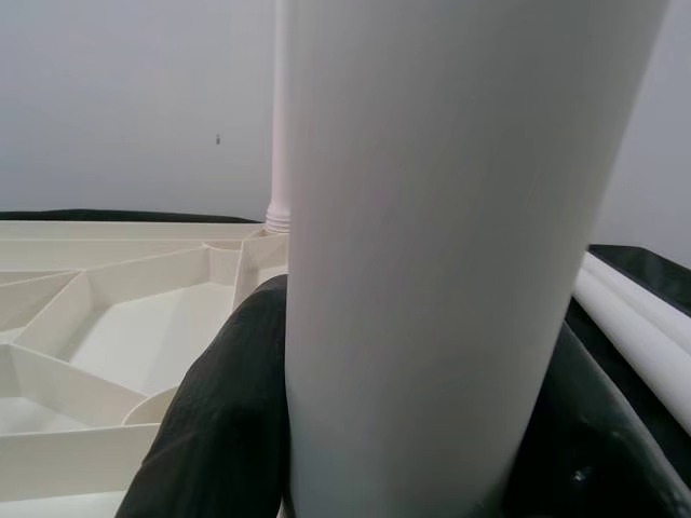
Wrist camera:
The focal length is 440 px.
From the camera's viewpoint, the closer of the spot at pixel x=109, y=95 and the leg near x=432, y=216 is the leg near x=432, y=216.
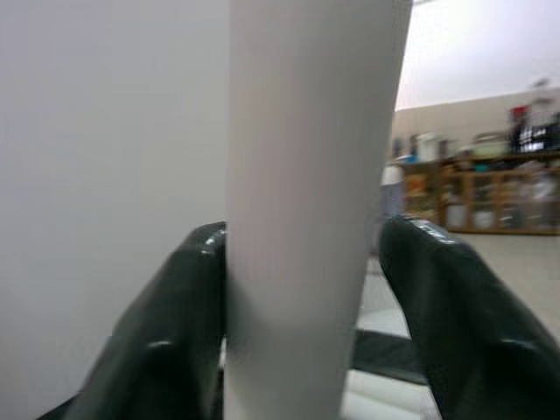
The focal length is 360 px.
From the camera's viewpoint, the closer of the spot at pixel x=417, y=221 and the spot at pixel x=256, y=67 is the spot at pixel x=256, y=67.
